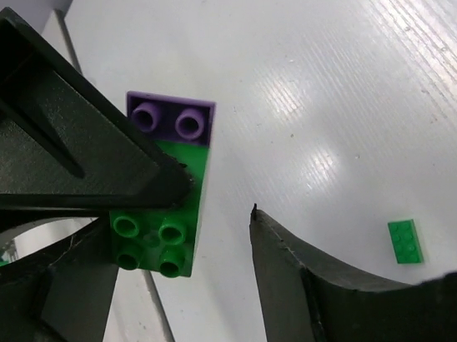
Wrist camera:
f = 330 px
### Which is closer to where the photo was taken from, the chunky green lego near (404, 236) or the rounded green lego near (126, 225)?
rounded green lego

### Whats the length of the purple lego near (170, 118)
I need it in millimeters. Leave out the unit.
29

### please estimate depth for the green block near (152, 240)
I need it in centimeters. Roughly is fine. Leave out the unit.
12

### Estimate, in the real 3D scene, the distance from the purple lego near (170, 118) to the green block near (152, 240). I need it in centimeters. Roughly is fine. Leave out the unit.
4

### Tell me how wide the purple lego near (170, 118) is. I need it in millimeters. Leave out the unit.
15

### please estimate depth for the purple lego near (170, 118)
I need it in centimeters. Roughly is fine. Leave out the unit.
11

